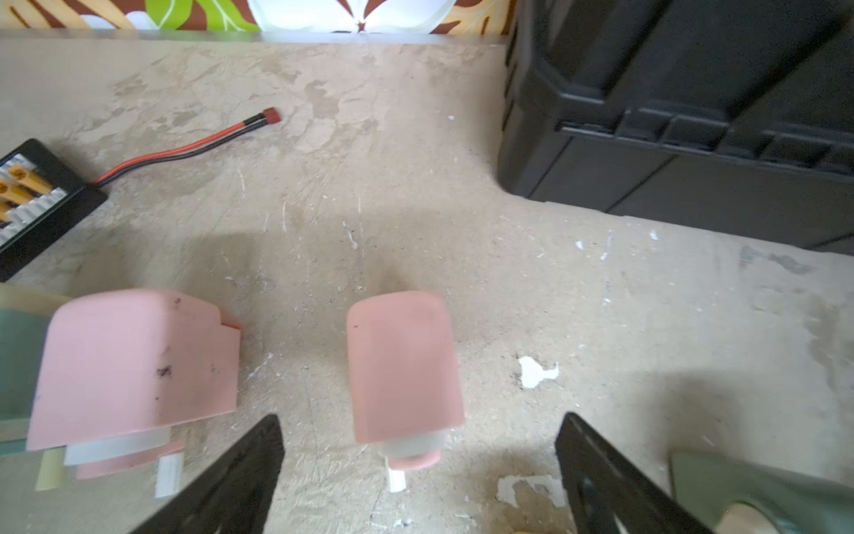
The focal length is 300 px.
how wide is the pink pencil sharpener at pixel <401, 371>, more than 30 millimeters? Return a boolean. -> True
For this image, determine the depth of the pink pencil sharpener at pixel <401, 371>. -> About 141 millimeters.
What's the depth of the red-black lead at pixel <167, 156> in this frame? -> About 248 millimeters.
